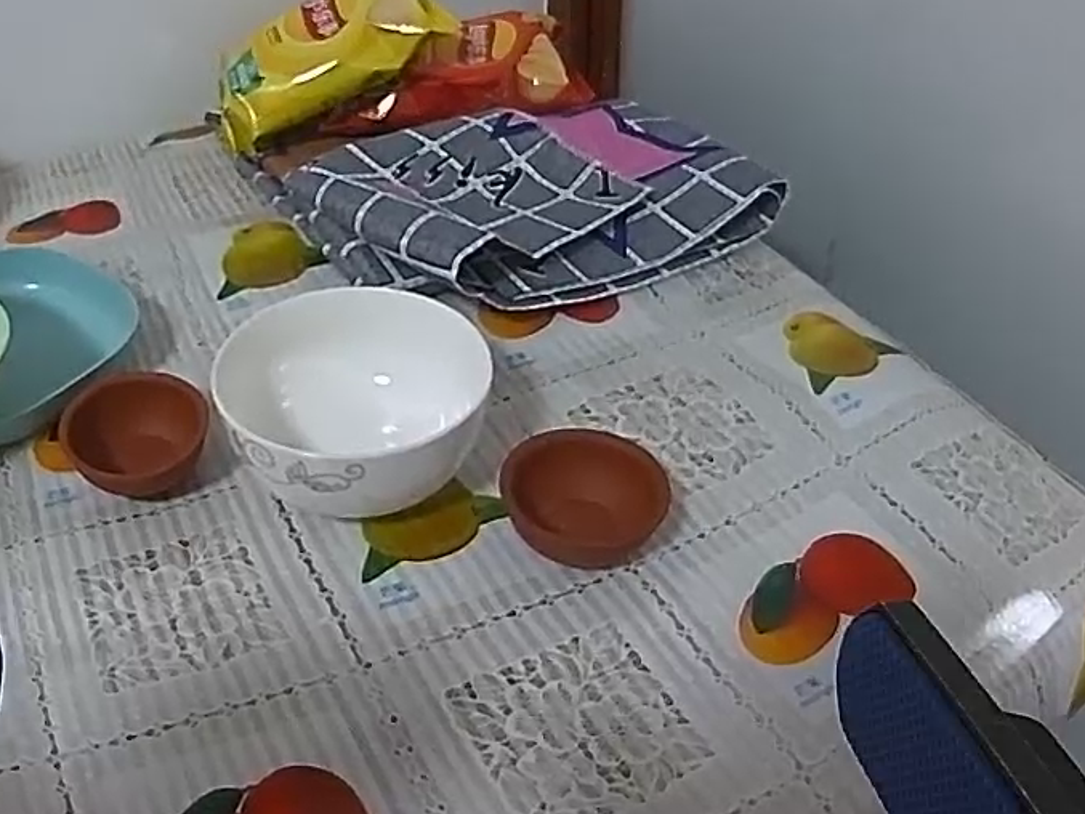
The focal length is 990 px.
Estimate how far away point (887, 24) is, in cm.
59.8
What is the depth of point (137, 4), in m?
0.741
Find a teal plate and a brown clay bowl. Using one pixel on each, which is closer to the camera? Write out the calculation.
Teal plate: pixel (76, 316), depth ≈ 54.7 cm
Brown clay bowl: pixel (582, 497), depth ≈ 42.7 cm
Depths: 42.7 < 54.7
Closer to the camera: brown clay bowl
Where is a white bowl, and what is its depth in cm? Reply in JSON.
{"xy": [351, 394], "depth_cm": 47.6}
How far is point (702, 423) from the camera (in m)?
0.466
